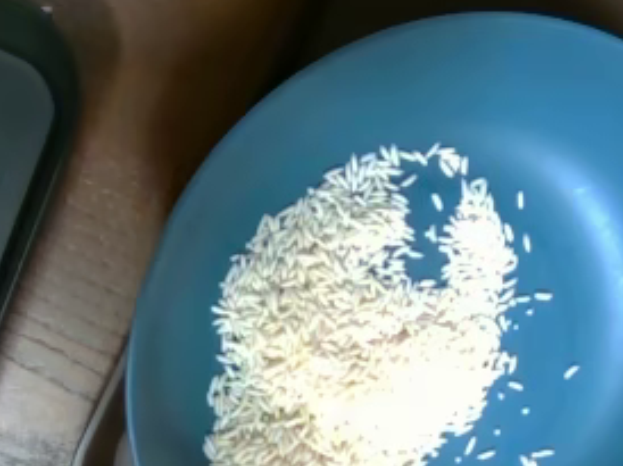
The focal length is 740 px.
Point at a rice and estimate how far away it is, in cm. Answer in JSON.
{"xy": [362, 362], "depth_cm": 24.7}
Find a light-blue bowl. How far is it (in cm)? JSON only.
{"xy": [576, 119], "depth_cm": 22.3}
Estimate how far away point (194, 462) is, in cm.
23.7
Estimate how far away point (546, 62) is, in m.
0.207
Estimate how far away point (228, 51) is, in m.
0.231
